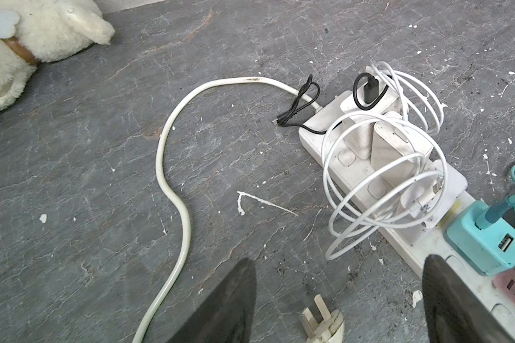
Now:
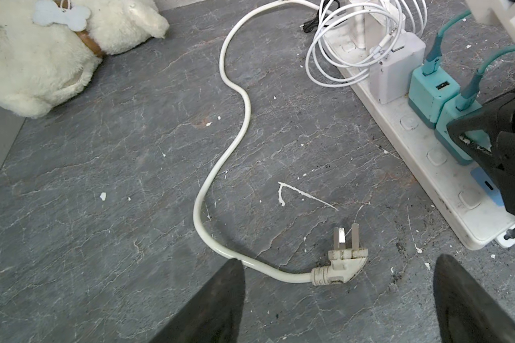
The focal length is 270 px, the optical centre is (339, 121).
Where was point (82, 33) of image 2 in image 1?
[11, 40]
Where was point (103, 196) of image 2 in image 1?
[43, 218]
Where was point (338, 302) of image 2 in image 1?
[298, 304]
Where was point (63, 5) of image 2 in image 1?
out of view
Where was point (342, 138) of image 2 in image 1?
[301, 144]
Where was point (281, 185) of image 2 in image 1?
[240, 194]
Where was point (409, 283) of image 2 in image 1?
[364, 280]
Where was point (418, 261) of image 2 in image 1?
[372, 257]
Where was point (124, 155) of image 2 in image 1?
[67, 172]
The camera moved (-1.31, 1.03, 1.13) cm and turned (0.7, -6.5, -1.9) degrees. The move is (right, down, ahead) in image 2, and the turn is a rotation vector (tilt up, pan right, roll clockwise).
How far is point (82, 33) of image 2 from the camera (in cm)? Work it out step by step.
In image 1: (11, 40)
Lens distortion: small, but non-square pixels can throw off triangulation
Depth: about 36.6 cm
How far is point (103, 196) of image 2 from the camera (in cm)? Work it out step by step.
In image 1: (43, 218)
Lens distortion: small, but non-square pixels can throw off triangulation
Depth: about 30.0 cm
